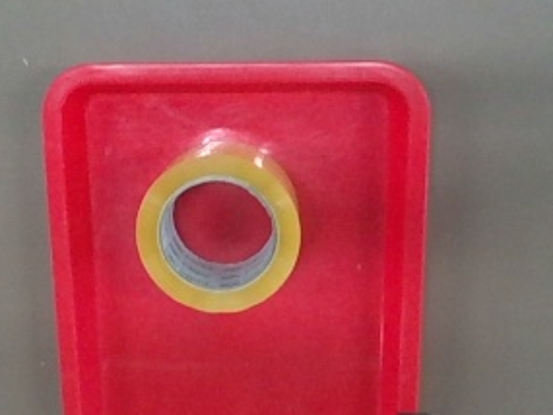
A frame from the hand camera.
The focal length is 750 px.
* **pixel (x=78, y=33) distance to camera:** 52.1 cm
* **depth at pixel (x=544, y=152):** 53.9 cm
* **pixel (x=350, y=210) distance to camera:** 55.4 cm
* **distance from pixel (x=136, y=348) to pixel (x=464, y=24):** 34.2 cm
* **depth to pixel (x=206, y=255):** 56.5 cm
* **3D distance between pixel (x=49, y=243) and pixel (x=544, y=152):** 36.8 cm
